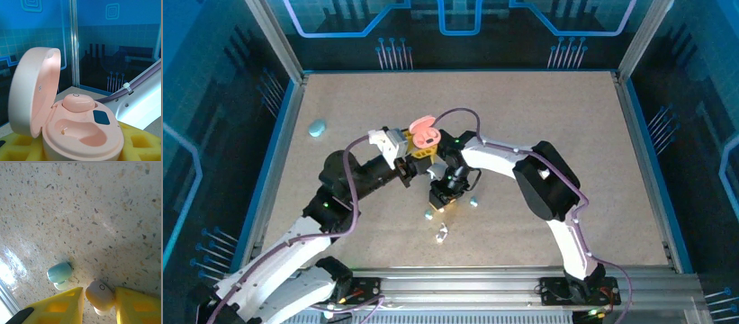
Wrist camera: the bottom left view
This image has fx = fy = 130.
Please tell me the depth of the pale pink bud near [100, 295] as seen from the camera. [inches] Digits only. 3.5
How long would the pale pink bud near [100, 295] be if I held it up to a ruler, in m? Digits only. 0.023
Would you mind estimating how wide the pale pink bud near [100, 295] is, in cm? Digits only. 1.6
